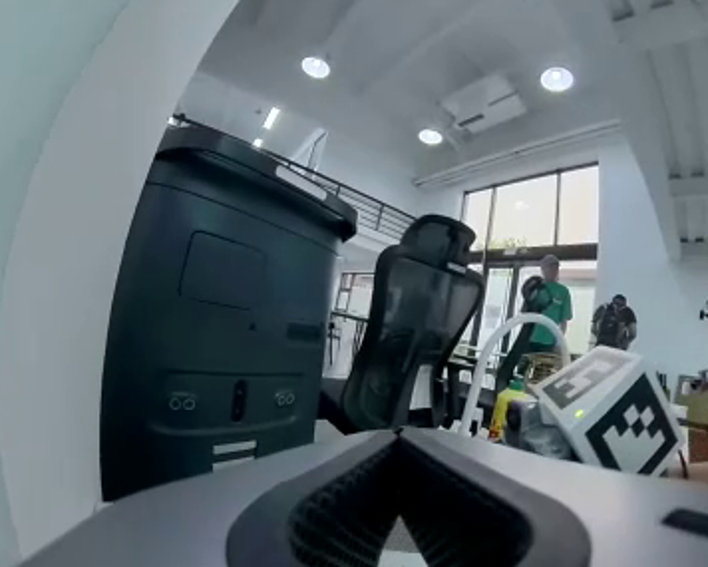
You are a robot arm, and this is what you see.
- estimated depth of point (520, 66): 346 cm
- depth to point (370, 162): 634 cm
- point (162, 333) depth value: 48 cm
